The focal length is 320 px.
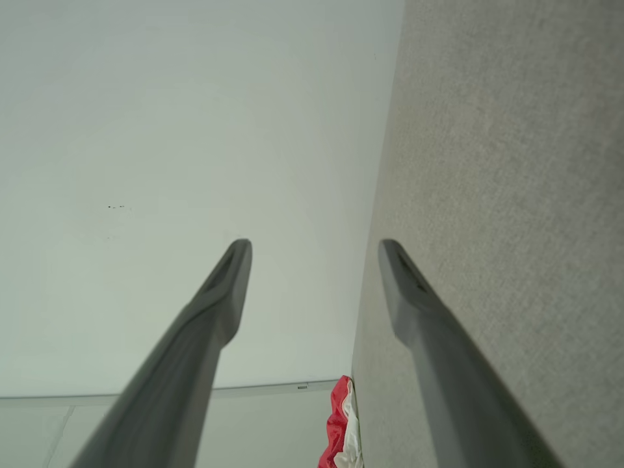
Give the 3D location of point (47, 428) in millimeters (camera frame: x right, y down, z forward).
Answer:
(-708, 519, 810)

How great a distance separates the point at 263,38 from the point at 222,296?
55.1cm

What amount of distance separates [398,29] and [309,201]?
14.06 inches

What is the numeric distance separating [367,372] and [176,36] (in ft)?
2.031

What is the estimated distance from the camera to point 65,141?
594 millimetres

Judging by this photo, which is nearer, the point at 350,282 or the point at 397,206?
the point at 397,206

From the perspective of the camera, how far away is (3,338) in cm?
87.5

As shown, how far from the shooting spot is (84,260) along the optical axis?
0.753 m

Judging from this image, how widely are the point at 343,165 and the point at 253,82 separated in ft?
0.765

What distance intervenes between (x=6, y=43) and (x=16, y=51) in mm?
18

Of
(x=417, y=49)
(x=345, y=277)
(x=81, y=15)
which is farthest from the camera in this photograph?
(x=345, y=277)

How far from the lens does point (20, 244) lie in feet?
2.362

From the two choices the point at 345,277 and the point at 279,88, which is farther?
the point at 345,277

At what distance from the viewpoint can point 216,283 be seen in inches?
3.47

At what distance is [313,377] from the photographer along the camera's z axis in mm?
1104

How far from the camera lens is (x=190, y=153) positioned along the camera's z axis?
0.617 m

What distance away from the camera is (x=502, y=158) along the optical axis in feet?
0.557

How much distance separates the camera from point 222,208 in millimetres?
693

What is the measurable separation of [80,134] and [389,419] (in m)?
0.708

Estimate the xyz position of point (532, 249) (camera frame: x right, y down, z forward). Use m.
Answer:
(0.107, 0.007, 0.153)

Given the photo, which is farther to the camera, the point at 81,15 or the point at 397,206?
the point at 81,15

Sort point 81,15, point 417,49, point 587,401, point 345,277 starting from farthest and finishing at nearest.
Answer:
point 345,277
point 81,15
point 417,49
point 587,401

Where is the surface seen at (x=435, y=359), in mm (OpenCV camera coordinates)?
(27, 28, 70)
